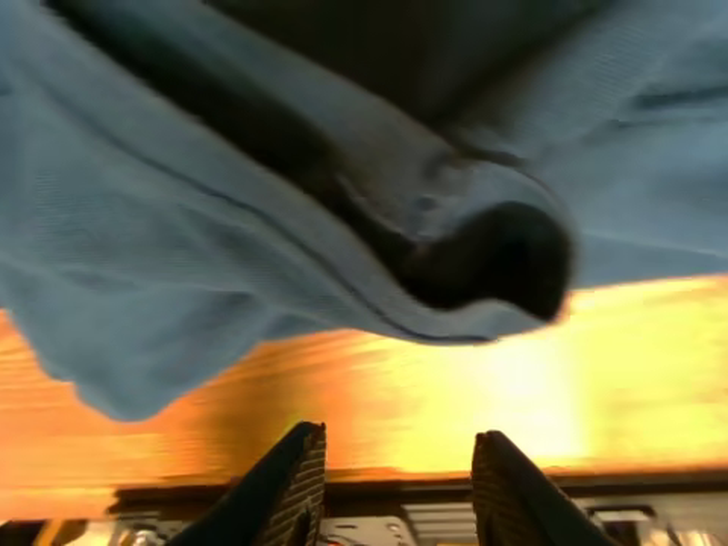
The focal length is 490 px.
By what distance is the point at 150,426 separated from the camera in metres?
0.352

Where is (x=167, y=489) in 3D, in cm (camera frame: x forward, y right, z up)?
(42.2, -16.3, -18.1)

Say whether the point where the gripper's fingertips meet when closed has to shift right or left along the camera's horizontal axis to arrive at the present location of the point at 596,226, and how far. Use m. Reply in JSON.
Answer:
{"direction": "right", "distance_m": 0.072}

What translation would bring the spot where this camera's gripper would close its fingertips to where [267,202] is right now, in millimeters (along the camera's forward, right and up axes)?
(32, -31, 52)

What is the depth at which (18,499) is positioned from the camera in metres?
0.473

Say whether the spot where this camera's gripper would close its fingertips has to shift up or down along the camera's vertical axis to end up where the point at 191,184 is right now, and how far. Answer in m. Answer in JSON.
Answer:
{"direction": "up", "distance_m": 0.057}

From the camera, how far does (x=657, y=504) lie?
1.044 feet

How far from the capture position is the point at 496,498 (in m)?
0.076

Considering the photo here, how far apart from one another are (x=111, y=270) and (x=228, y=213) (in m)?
0.056

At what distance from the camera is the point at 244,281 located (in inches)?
6.21

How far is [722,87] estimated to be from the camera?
0.141m

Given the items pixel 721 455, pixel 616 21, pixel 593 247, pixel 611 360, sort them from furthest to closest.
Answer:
pixel 721 455
pixel 611 360
pixel 593 247
pixel 616 21

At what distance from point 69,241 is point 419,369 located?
0.589 feet

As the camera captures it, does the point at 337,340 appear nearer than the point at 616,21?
No

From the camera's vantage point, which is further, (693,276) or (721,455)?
(721,455)

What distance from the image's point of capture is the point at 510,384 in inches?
10.77

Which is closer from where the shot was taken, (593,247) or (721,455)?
(593,247)

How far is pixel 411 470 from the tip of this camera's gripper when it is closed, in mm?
286

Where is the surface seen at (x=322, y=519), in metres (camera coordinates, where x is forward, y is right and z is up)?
(0.371, -0.031, -0.185)

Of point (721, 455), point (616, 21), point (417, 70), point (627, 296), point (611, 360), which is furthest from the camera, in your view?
point (721, 455)

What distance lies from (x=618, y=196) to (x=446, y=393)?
167 millimetres

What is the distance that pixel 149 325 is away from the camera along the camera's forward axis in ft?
0.754

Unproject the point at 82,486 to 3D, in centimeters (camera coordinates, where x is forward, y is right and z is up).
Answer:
(43.6, -23.9, -18.2)

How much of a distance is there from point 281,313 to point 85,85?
0.119 metres

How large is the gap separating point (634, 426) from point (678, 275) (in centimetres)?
14.0

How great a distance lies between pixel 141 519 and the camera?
1.334 ft
